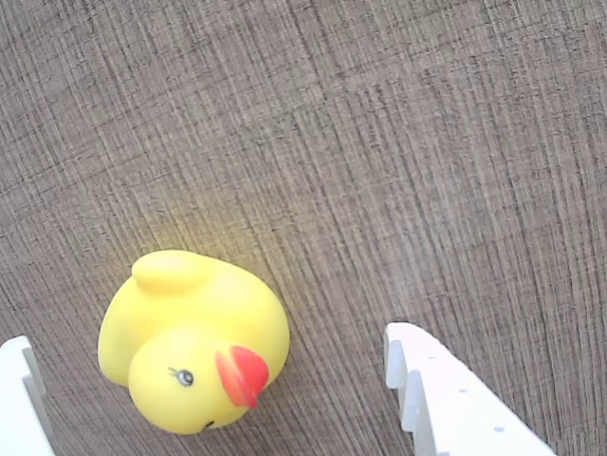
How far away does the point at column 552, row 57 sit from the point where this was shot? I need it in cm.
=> Estimated at 9.3 centimeters.
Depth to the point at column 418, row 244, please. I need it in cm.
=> 11.1 centimeters from the camera.
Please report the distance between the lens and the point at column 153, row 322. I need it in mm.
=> Roughly 101 millimeters.
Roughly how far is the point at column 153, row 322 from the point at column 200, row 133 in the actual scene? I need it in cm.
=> Straight line: 4.0 centimeters.
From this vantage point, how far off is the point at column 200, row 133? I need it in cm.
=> Its depth is about 10.2 centimeters.
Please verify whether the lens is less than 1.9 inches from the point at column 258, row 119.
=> no
